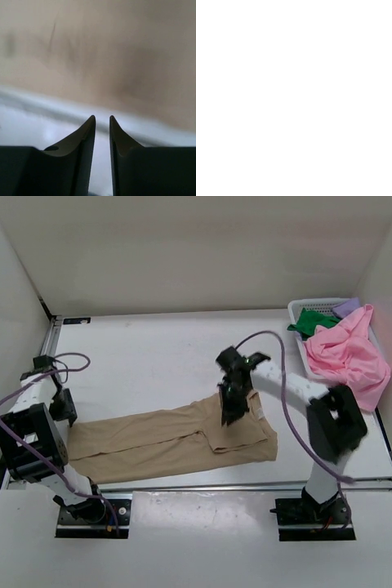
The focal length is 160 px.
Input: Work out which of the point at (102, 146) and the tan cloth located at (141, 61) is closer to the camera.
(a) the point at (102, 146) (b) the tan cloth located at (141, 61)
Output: (b)
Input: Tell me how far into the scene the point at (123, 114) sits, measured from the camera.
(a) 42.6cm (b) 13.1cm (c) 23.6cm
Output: (c)
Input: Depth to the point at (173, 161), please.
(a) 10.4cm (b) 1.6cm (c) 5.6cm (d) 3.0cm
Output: (d)
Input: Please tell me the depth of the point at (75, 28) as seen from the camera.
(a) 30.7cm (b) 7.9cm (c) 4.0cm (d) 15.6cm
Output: (d)
